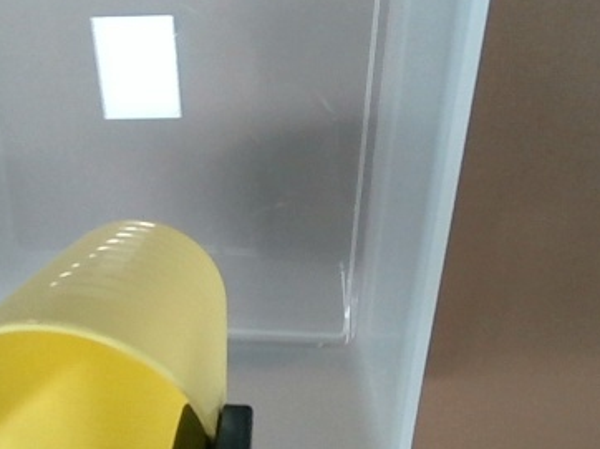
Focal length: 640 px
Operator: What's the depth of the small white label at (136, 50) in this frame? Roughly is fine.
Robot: 11 in
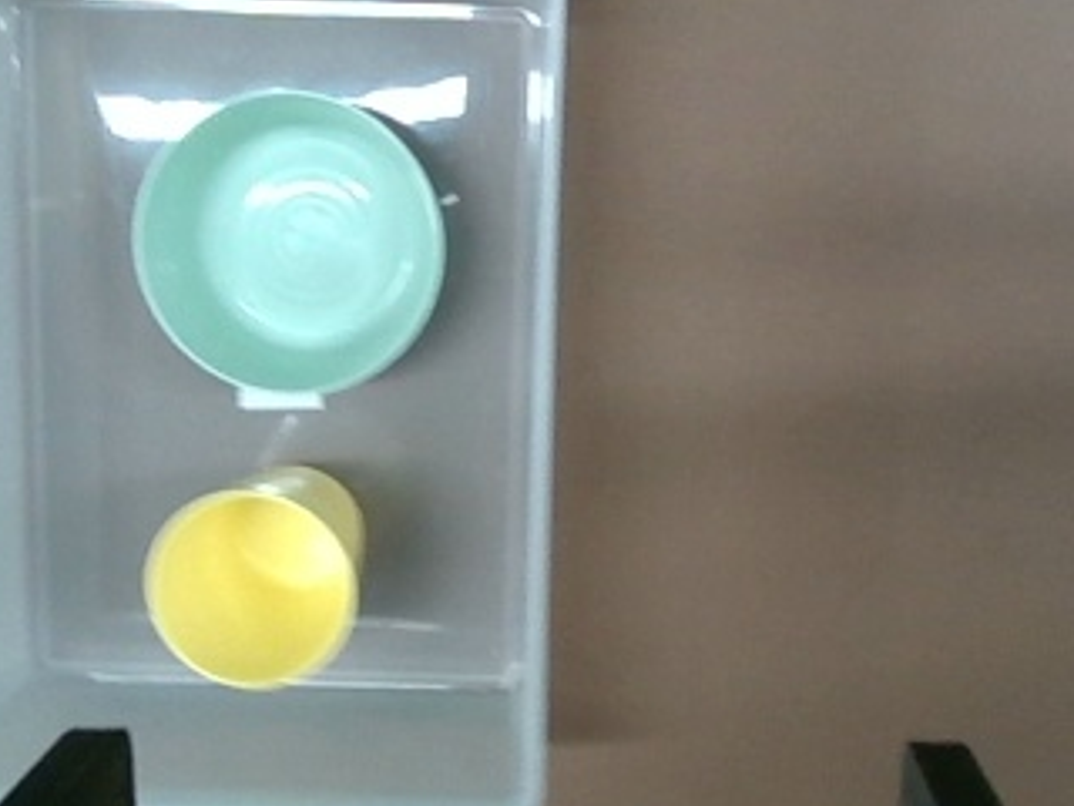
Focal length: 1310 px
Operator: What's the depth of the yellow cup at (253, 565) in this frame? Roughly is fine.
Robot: 21 in
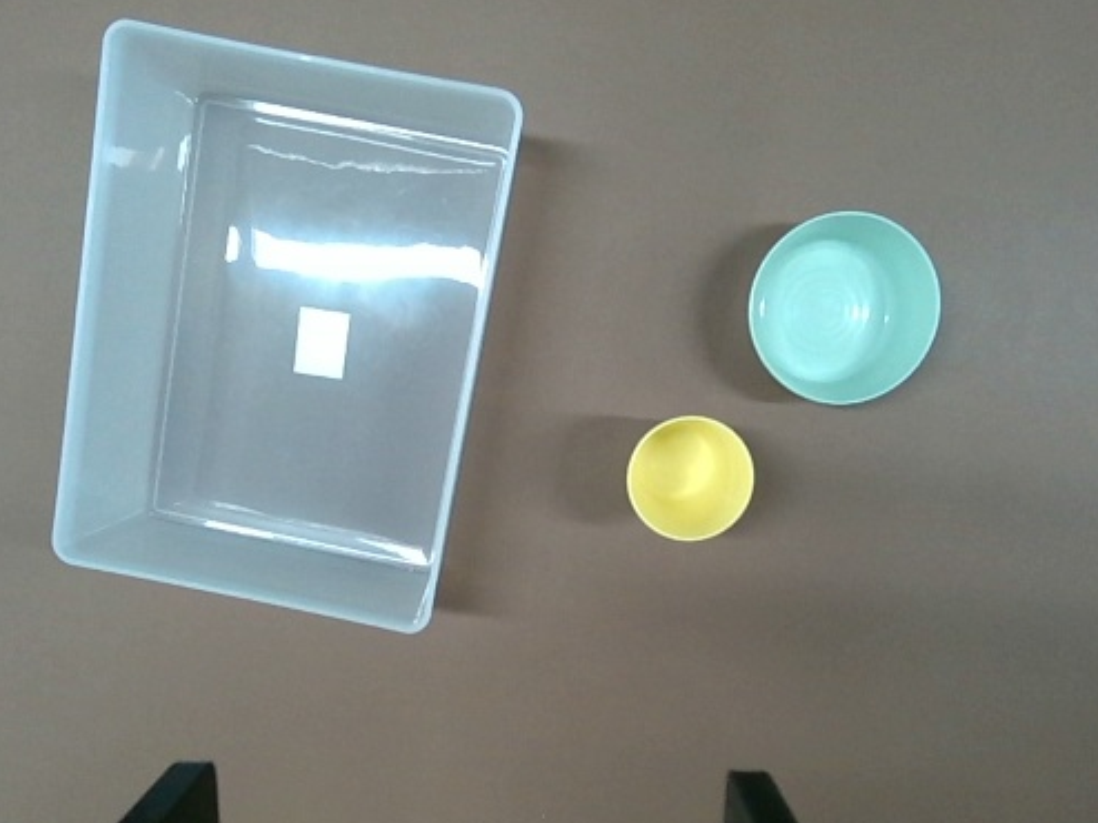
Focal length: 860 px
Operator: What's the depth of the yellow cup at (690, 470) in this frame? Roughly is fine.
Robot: 24 in
